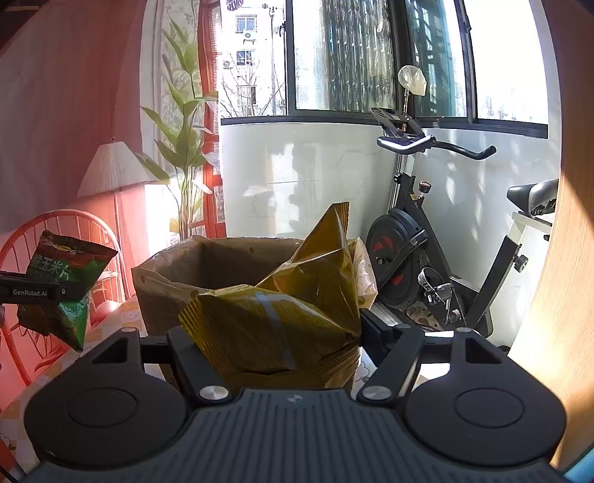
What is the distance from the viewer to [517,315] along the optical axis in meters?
0.846

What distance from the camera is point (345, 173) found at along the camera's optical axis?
145.6cm

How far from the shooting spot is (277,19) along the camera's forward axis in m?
1.146

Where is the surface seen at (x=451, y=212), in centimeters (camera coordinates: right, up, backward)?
(77.4, 16.4, -120.8)

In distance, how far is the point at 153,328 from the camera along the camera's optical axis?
33.2cm

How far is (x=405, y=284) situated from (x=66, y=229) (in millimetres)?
1276

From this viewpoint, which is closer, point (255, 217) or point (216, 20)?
point (216, 20)

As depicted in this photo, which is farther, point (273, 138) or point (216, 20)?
point (273, 138)

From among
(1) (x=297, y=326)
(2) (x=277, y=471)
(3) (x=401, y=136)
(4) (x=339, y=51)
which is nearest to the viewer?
(2) (x=277, y=471)

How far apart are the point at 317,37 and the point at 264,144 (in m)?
0.767

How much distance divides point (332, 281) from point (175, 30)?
969mm

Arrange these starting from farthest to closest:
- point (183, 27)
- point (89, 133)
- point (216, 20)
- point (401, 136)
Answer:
point (401, 136) → point (216, 20) → point (183, 27) → point (89, 133)

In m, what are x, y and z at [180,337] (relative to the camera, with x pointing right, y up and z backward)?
(-0.039, -0.031, -0.085)

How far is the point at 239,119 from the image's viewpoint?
4.070 ft

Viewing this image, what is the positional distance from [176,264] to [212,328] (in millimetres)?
351

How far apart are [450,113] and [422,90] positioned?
0.215 m

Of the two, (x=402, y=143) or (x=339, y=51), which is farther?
(x=339, y=51)

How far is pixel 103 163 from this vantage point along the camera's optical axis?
535mm

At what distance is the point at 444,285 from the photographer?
76.8 cm

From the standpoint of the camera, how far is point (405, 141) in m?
0.928

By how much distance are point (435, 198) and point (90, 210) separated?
1.453 m

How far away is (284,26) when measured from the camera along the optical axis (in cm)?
116.7

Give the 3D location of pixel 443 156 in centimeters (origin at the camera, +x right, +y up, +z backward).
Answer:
(74.1, 44.2, -118.7)
